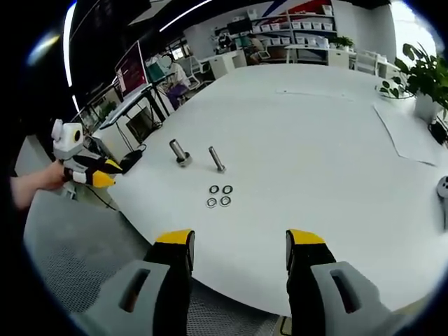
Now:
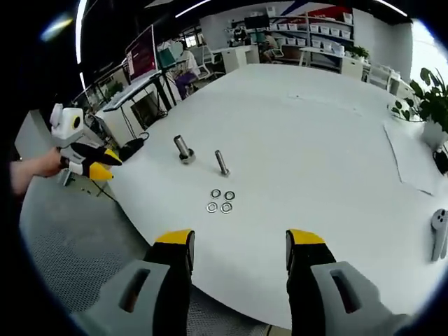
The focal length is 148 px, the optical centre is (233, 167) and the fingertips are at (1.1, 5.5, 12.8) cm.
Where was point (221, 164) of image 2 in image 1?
[217, 161]
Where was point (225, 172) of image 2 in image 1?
[221, 168]
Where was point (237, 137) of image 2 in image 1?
[230, 136]
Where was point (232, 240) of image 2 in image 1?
[233, 232]
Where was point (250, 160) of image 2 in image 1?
[245, 155]
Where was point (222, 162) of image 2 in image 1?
[218, 159]
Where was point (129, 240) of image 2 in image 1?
[138, 251]
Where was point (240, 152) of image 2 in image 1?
[234, 149]
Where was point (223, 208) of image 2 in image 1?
[222, 202]
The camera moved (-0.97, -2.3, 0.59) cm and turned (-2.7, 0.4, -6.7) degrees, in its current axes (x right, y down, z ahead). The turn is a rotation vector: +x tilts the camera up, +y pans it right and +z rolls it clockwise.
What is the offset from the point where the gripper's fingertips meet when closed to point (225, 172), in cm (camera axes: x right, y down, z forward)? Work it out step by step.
Match in image 1: (221, 168)
Lens distortion: small
Without the rotation = (221, 168) rotated by (2.7, -0.4, 6.7) degrees = (220, 160)
Shift in y = 160 − 172 = -12 px
Pixels from centre = 160 − 167 = -7 px
Depth = (focal length × move down − pixels from centre × move ahead) / shift = (148 × (-2.3) − (-7) × 0.59) / (-12) = (-340.4 − (-4.13)) / (-12) = -336.27 / (-12) = 28.0 cm
Right of the camera = (x − centre x) × depth / focal length = (225 − 233) × 28.0 / 148 = -1.5 cm
Down from the camera = (y − centre y) × depth / focal length = (172 − 167) × 28.0 / 148 = 0.9 cm
From the fingertips = (right, down, depth) − fingertips = (-1.5, 0.9, 28.0) − (1.1, 5.5, 12.8) = (-2.6, -4.6, 15.2) cm
If I closed now, would that point be between the fingertips? no
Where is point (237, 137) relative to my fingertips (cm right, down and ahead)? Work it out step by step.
Match in image 1: (230, 136)
Lens distortion: small
Without the rotation = (230, 136) rotated by (2.7, -0.4, 6.7) degrees = (233, 128)
Shift in y = 128 − 137 = -9 px, too small to triangulate
Depth by eye ≈ 35.1 cm
Right of the camera = (x − centre x) × depth / focal length = (237 − 233) × 35.1 / 148 = 0.9 cm
Down from the camera = (y − centre y) × depth / focal length = (137 − 167) × 35.1 / 148 = -7.1 cm
From the fingertips = (right, down, depth) − fingertips = (0.9, -7.1, 35.1) − (1.1, 5.5, 12.8) = (-0.2, -12.6, 22.3) cm
If I closed now, would that point be between the fingertips? no
